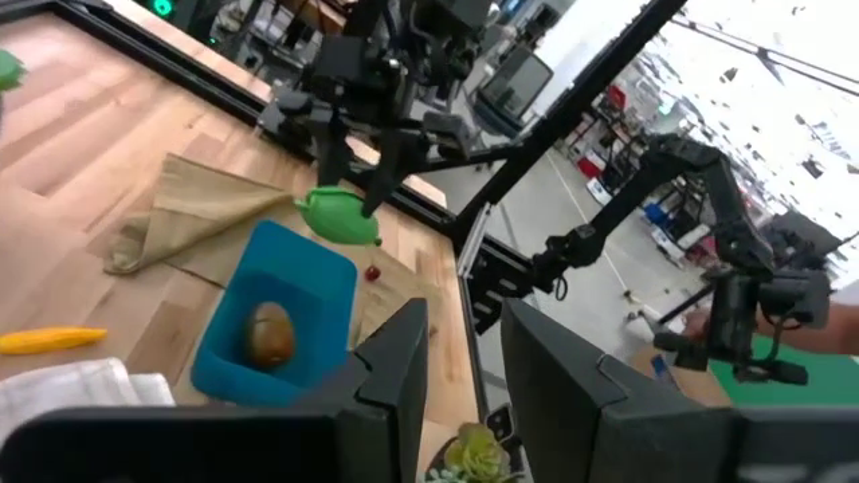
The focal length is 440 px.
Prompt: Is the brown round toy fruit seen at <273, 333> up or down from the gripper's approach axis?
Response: Go down.

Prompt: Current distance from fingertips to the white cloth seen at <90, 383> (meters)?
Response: Looks like 0.324 meters.

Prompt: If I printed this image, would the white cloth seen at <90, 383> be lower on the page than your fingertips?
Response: Yes.

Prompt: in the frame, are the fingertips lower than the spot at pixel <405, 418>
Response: No.

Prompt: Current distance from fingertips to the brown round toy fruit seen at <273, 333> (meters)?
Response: Looks like 0.346 meters.

